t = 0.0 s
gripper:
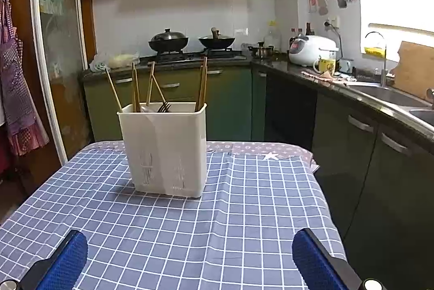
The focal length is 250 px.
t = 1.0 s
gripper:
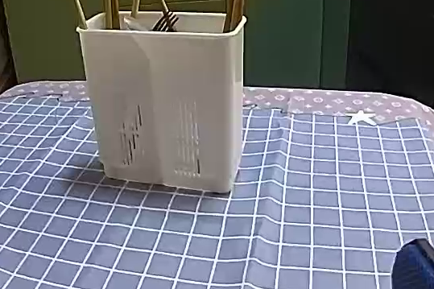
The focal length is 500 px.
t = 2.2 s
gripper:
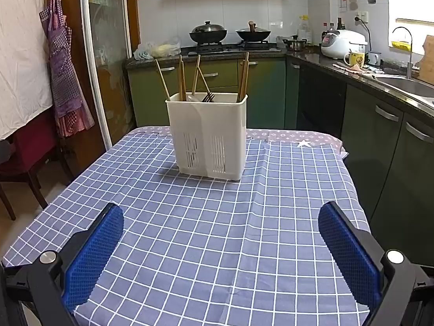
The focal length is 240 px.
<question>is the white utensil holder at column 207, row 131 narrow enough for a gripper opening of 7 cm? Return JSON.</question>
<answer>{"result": false}</answer>
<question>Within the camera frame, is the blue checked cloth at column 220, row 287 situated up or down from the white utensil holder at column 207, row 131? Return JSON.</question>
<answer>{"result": "down"}</answer>
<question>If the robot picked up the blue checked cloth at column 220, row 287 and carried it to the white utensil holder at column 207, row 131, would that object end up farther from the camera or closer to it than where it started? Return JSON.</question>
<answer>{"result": "farther"}</answer>
